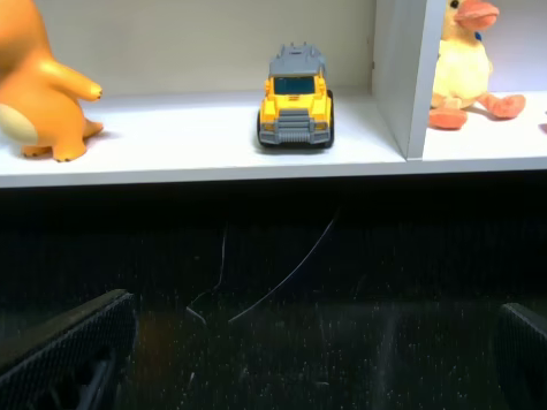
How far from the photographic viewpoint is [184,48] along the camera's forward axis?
436 mm

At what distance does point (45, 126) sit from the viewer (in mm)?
311

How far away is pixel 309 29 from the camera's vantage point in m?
0.41

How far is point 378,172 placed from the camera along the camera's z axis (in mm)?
290

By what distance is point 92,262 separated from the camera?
0.36 m

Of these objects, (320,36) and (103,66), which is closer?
(320,36)

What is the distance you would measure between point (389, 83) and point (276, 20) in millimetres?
159

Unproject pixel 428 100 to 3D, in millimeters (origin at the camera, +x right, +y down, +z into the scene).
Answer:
(113, -76, 264)

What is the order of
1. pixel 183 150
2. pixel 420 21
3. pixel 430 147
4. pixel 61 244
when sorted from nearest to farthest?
pixel 420 21 → pixel 430 147 → pixel 183 150 → pixel 61 244

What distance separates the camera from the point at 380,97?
370 millimetres

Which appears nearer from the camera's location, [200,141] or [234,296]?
[234,296]

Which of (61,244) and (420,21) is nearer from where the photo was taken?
(420,21)

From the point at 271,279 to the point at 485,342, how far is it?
169 mm

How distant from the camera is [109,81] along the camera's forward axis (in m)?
0.47

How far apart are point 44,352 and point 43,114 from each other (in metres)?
0.29

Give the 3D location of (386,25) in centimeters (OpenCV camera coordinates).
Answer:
(10.6, -16.7, 34.2)

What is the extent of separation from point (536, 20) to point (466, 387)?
1.221ft

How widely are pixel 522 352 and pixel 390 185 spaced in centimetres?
36.4

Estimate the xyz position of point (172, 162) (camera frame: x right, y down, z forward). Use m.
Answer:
(-0.082, -0.034, 0.309)

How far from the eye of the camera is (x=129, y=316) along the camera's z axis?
100 mm

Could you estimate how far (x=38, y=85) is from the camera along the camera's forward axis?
301 millimetres

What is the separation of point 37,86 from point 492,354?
39.0 centimetres

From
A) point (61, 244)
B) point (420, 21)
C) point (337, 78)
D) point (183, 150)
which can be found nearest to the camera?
point (420, 21)
